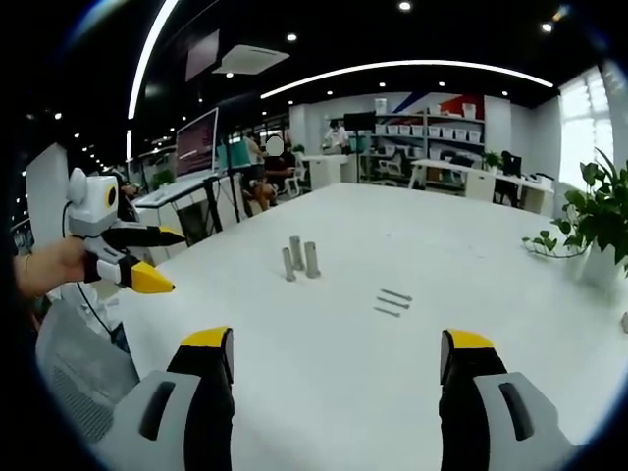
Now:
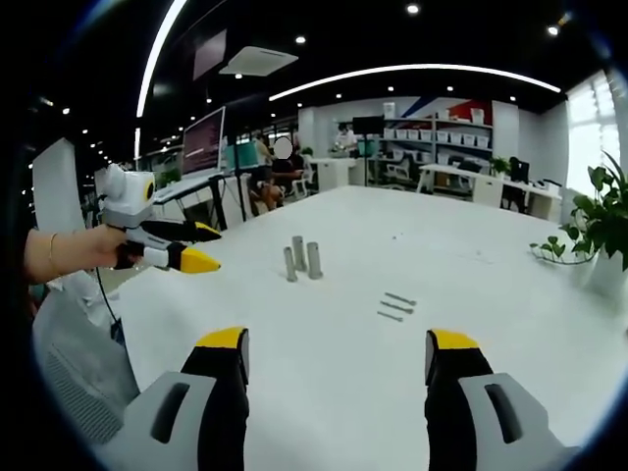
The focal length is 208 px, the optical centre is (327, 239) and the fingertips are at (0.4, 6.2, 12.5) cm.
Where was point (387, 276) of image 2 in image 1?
[381, 272]
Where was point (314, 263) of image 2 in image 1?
[312, 262]
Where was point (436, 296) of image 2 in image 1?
[431, 290]
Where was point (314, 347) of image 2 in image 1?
[314, 344]
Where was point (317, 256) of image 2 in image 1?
[314, 255]
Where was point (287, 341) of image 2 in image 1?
[288, 340]
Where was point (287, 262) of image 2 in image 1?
[286, 262]
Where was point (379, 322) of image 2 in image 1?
[376, 319]
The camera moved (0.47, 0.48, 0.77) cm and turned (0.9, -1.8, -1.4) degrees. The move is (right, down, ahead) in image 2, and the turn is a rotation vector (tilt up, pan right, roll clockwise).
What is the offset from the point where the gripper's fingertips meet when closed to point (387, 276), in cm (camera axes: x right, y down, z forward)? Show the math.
Match in image 1: (381, 272)
Lens distortion: small
Corrected for the turn = (381, 272) rotated by (-0.9, 1.8, 1.4) degrees = (387, 277)
Shift in y = 277 - 276 = 1 px, too small to triangulate
Estimated depth: about 35.7 cm
Right of the camera: about 10.7 cm
Down from the camera: about 6.6 cm
Offset = (right, down, depth) - fingertips = (10.7, 6.6, 35.7) - (0.4, 6.2, 12.5) = (10.3, 0.4, 23.2) cm
Between the fingers? no
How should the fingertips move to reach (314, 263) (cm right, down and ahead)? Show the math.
Match in image 1: (312, 262)
Lens distortion: small
Corrected for the turn = (312, 262) rotated by (-0.9, 1.8, 1.4) degrees = (318, 265)
Shift in x = 318 - 314 = 4 px, too small to triangulate
Estimated depth: about 35.2 cm
Right of the camera = (x - centre x) * depth / focal length = (314 - 327) * 35.2 / 208 = -2.2 cm
Down from the camera = (y - centre y) * depth / focal length = (263 - 239) * 35.2 / 208 = 4.1 cm
Offset = (right, down, depth) - fingertips = (-2.2, 4.1, 35.2) - (0.4, 6.2, 12.5) = (-2.6, -2.1, 22.7) cm
Between the fingers? no
